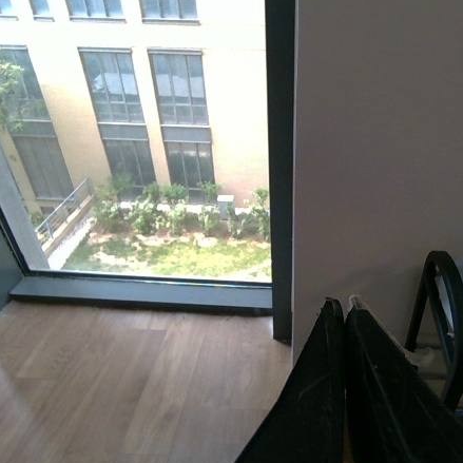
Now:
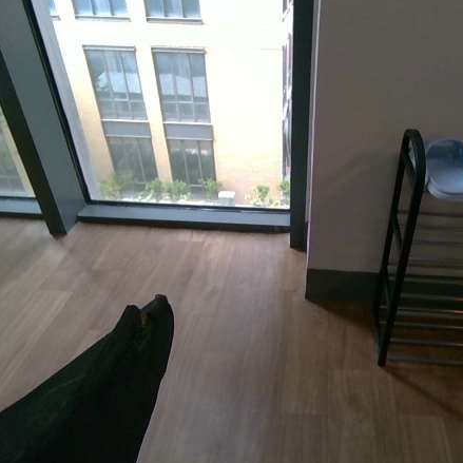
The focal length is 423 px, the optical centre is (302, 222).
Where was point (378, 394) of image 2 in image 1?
hidden
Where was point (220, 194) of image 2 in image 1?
[219, 198]
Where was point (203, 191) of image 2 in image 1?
[201, 195]
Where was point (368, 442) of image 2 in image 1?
hidden
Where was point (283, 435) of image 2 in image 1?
hidden
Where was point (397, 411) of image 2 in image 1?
hidden
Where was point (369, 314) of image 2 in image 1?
hidden
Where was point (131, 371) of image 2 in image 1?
on the gripper
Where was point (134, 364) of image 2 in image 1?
on the gripper
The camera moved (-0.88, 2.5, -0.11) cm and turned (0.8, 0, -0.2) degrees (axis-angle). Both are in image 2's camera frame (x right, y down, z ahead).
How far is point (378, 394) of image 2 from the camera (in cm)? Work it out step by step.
Match in image 1: hidden, so can't triangulate
Depth by eye ≈ 89.4 cm
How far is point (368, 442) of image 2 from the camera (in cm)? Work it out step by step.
Match in image 1: hidden, so can't triangulate
Depth by eye ≈ 80.8 cm
